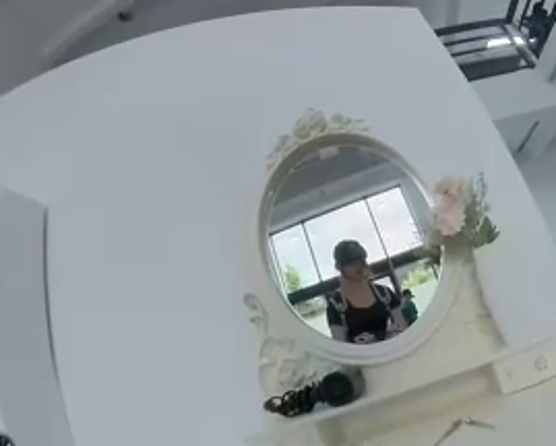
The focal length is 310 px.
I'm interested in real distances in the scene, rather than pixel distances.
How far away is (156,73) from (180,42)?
17.3cm

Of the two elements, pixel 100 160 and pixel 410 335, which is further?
pixel 100 160

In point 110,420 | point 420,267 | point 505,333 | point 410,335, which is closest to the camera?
point 505,333

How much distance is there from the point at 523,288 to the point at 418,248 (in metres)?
0.276

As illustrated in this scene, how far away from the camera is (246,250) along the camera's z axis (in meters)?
0.828

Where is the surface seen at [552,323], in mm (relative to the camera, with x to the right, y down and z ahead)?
(622, 211, 506)

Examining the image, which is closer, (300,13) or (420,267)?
(420,267)

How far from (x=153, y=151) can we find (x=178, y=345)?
2.129 feet

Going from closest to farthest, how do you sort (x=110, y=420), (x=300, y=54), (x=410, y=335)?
(x=410, y=335)
(x=110, y=420)
(x=300, y=54)

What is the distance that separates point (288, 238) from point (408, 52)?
2.313ft

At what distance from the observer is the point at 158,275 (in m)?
0.935

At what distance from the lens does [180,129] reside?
1.098 m

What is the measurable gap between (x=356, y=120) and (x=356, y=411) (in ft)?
2.409

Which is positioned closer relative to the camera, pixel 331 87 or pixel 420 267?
pixel 420 267

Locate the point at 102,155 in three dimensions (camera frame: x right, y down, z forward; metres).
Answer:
(-0.677, -0.269, 1.215)

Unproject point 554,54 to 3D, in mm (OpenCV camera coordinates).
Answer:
(2174, -1603, 1902)

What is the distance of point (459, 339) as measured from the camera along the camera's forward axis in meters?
0.569

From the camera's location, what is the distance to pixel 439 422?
44.0 cm

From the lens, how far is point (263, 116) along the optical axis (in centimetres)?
98.8

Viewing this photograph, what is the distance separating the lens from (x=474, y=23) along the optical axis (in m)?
2.708

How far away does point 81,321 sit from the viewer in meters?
1.026

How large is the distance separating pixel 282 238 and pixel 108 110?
0.995m

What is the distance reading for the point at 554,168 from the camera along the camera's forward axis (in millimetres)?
2841
